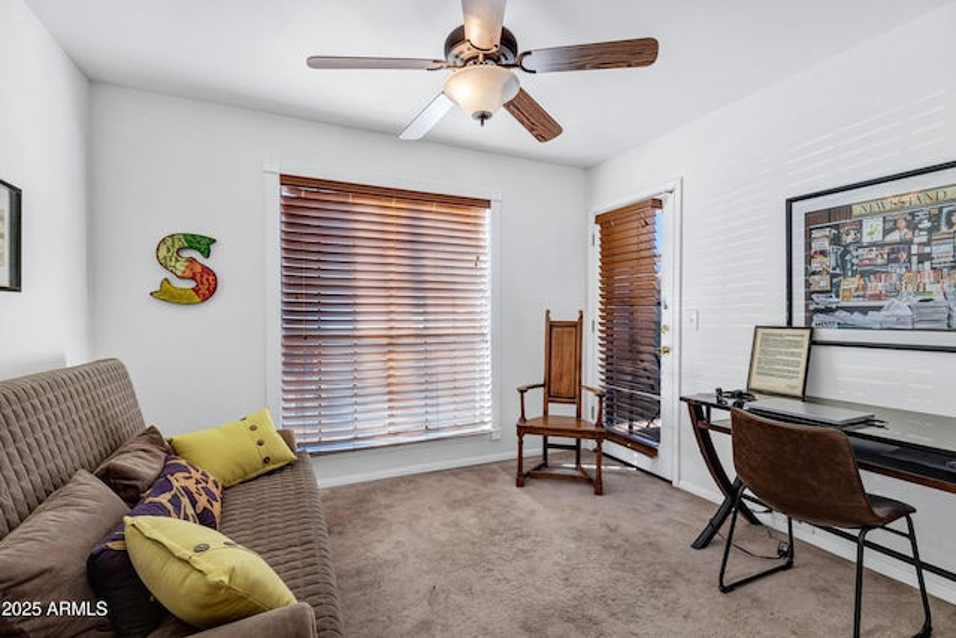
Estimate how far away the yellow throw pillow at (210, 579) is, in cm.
102.2
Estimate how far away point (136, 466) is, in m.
1.534
